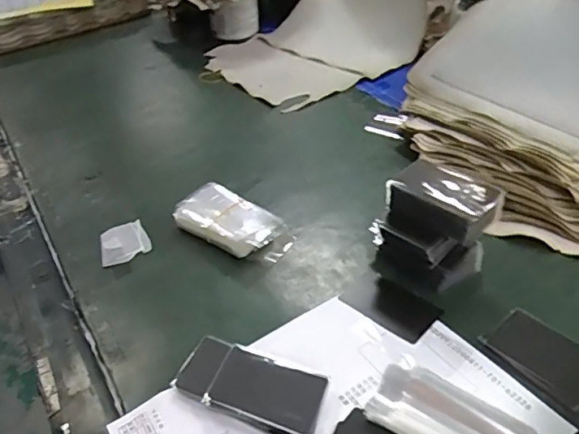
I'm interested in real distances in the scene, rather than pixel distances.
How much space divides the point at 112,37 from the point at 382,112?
643 mm

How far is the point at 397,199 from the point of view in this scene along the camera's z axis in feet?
1.751

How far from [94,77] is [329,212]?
610 mm

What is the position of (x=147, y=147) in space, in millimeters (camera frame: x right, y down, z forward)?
(-201, -99, 736)

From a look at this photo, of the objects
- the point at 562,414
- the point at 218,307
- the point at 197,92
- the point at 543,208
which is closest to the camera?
the point at 562,414

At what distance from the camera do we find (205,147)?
0.720 m

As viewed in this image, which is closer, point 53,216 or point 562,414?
point 562,414

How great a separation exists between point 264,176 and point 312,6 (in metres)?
0.565

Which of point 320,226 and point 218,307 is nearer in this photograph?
point 218,307

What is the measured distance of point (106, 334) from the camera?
19.49 inches

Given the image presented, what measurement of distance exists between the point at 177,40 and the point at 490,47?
0.622m

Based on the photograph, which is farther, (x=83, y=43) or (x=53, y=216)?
(x=83, y=43)

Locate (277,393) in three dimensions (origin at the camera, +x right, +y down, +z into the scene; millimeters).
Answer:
(-10, 141, 423)

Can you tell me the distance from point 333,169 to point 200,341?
322mm

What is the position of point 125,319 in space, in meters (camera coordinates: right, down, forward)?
(-0.163, 0.101, 0.511)

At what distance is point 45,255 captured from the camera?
0.599m

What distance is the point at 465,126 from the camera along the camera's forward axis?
68.9 centimetres

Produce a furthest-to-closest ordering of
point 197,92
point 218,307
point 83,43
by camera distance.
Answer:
point 83,43, point 197,92, point 218,307

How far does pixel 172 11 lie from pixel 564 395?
1.061 m

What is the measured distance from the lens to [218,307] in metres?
0.513

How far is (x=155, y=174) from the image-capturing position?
0.683 m

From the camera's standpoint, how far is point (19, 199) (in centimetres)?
67.2

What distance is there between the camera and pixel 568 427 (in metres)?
0.420
